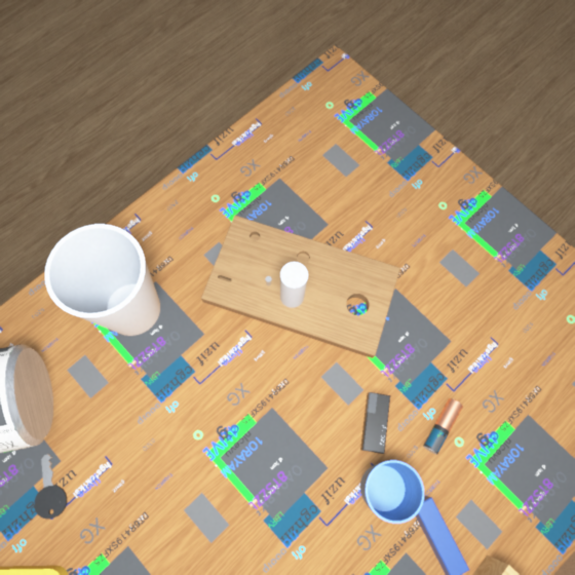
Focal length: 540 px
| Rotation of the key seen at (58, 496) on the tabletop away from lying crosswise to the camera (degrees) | 86 |
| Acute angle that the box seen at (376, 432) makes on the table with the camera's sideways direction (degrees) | 81 |
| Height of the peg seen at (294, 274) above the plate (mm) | 62 |
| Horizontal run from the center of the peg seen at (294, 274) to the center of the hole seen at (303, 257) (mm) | 41 |
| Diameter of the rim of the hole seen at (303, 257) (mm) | 13 |
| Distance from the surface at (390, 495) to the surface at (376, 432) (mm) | 54 |
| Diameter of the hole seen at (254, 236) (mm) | 10 |
